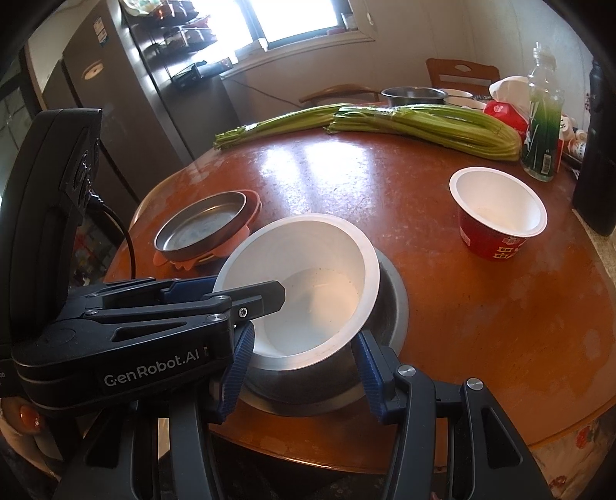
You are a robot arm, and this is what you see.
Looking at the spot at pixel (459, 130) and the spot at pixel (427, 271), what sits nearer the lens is the spot at pixel (427, 271).
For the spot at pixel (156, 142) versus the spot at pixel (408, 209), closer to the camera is the spot at pixel (408, 209).
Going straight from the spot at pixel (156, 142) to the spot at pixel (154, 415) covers 43.3 inches.
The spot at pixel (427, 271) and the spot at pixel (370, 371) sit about 5.8 inches from each other.
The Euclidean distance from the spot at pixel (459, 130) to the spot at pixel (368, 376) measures 15.5 inches.
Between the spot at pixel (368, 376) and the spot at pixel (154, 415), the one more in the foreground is the spot at pixel (154, 415).
